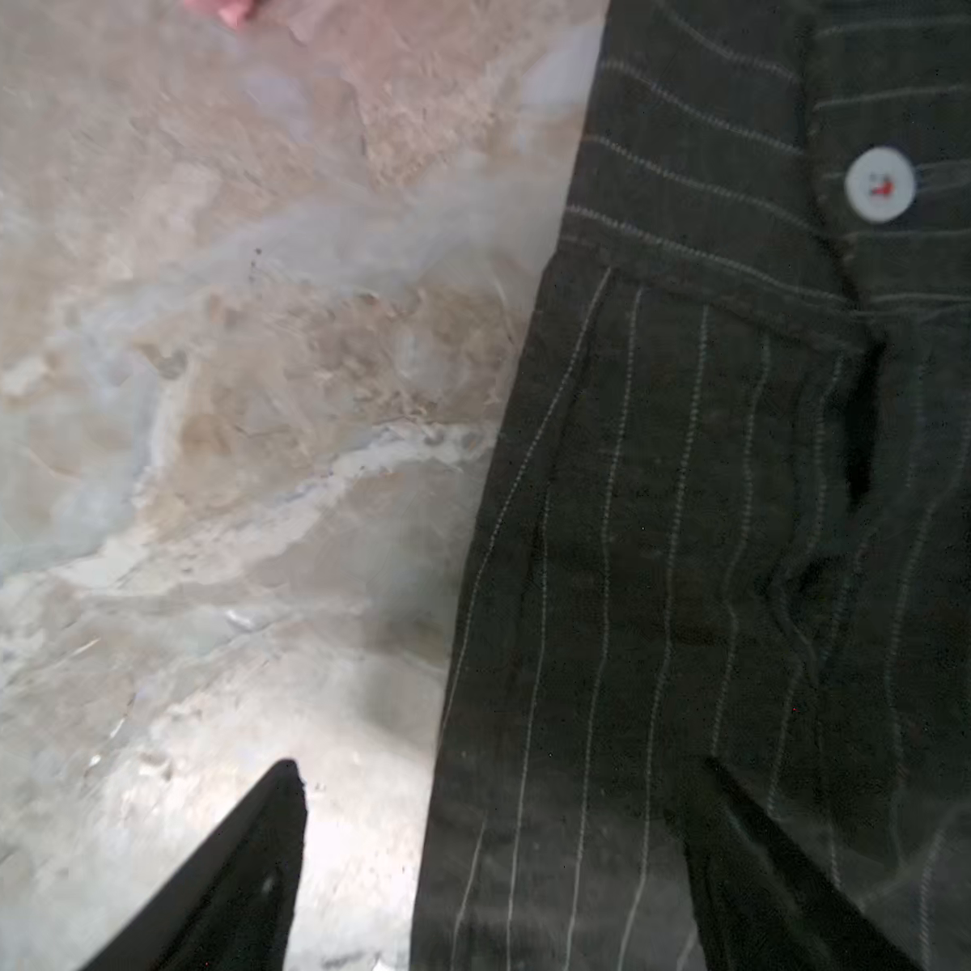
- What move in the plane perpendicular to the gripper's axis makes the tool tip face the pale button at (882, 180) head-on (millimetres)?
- 69 mm to the right and 88 mm up to line up with the pale button at (882, 180).
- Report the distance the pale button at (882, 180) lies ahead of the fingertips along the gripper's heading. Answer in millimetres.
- Looks like 43 mm.
